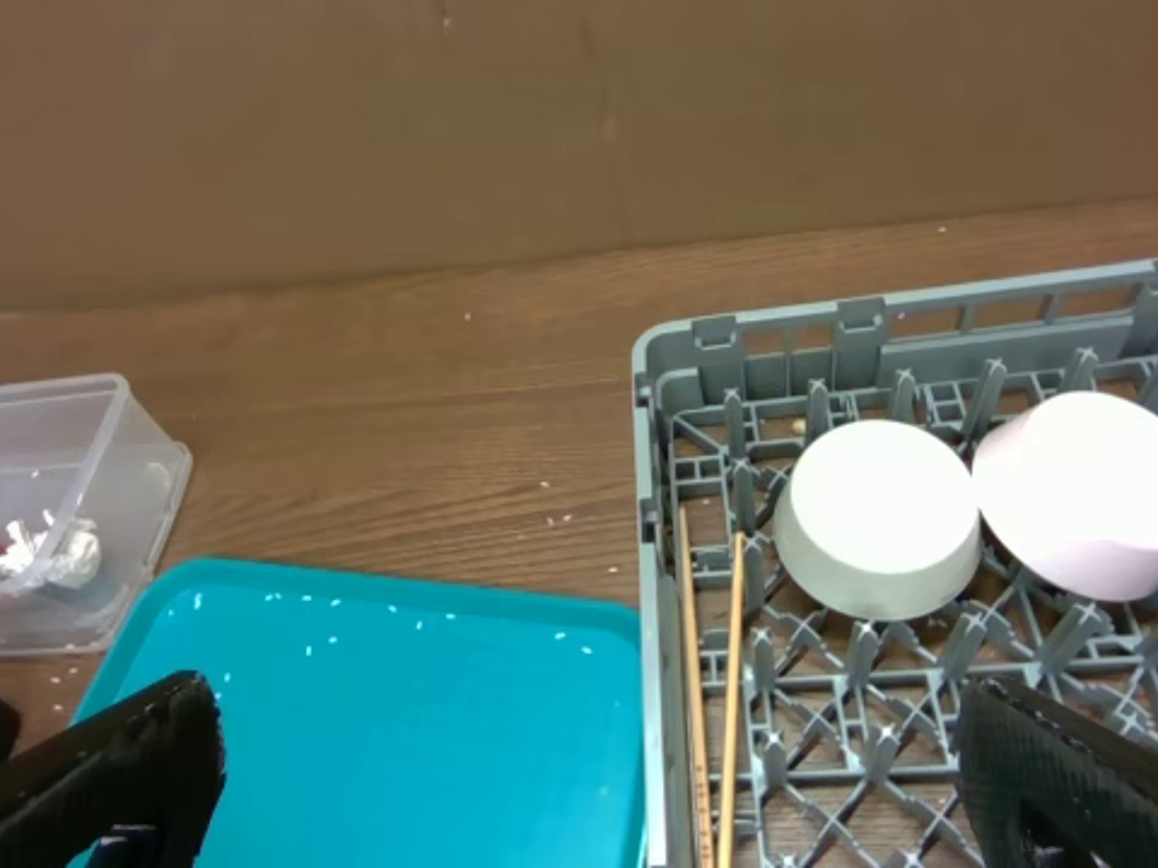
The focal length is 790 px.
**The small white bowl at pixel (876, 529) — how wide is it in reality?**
107 mm

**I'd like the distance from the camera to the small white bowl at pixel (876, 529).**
421 mm

